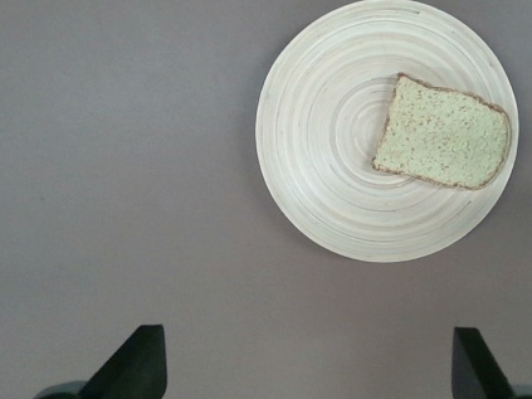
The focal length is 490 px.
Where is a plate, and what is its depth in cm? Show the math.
Position in the image: (326, 96)
Opposite edges: (293, 223), (478, 38)
Apparent size = √((478 − 293)² + (223 − 38)²) = 262 px
True size ≈ 30.2 cm
Depth = focal length × true size ÷ apparent size = 490 × 30.2 ÷ 262 = 56.5 cm
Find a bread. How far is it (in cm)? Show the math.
Position in the image: (445, 137)
Opposite edges: (386, 120), (506, 155)
Apparent size = √((506 − 386)² + (155 − 120)²) = 125 px
True size ≈ 14.2 cm
Depth = focal length × true size ÷ apparent size = 490 × 14.2 ÷ 125 = 55.7 cm
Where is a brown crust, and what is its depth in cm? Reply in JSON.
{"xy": [493, 106], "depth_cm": 54.9}
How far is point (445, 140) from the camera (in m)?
0.56
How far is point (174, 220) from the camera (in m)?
0.61
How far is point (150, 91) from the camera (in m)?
0.59
